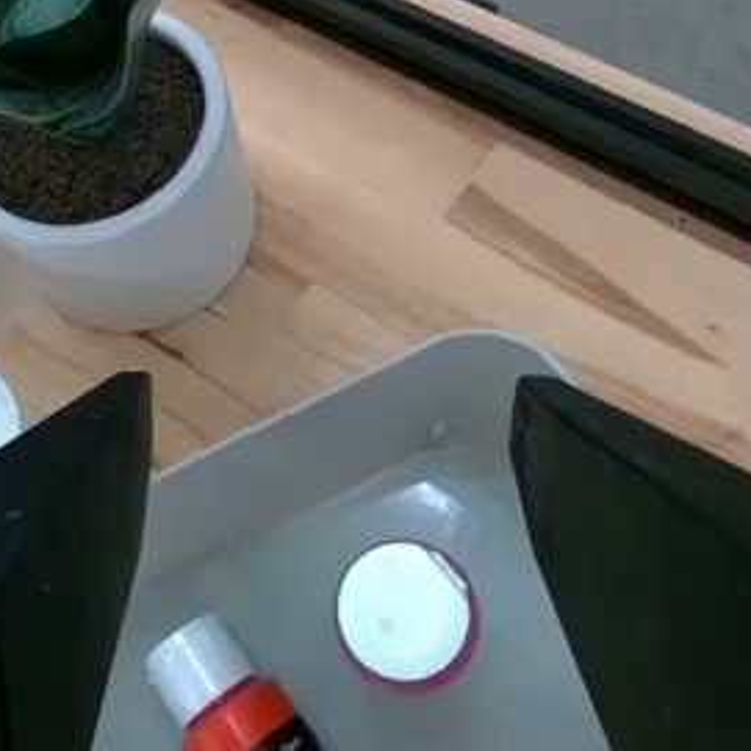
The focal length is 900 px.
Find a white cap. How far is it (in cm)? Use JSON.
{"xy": [198, 666], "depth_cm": 25.2}
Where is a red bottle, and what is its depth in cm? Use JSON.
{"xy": [234, 710], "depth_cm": 24.3}
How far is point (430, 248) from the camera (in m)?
0.333
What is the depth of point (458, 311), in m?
0.321
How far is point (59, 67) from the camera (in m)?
0.231
